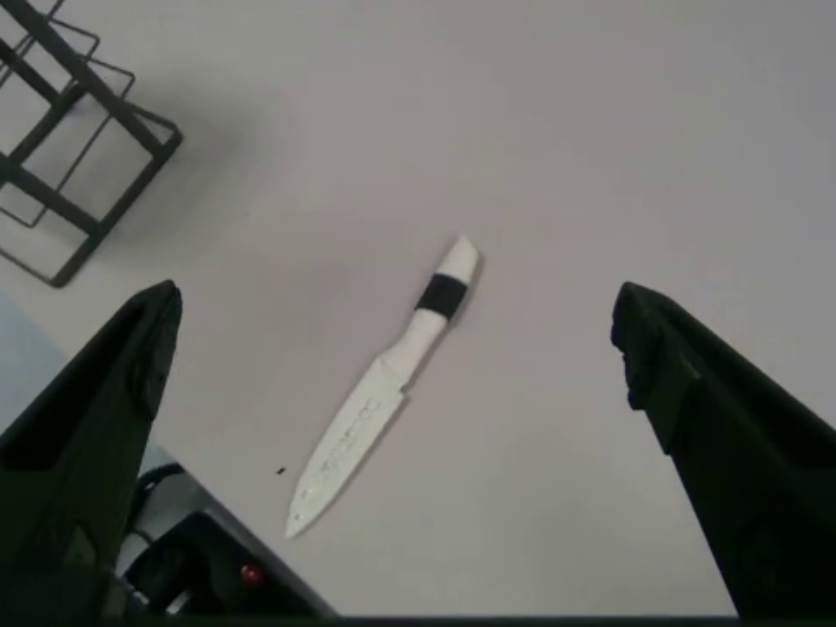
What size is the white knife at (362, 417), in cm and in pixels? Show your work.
Physical size ≈ 20.3 cm
Endpoints: (286, 529), (476, 251)
Size in pixels = √((476 − 286)² + (529 − 251)²) = 337 px
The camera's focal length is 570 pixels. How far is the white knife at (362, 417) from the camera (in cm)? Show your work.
Depth = focal length × physical size / size in pixels = 570 × 20.3 / 337 = 34.3 cm
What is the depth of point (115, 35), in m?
0.494
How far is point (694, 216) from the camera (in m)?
0.339
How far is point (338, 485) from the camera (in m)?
0.334
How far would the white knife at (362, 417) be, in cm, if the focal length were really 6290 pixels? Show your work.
Depth = focal length × physical size / size in pixels = 6290 × 20.3 / 337 = 378.9 cm
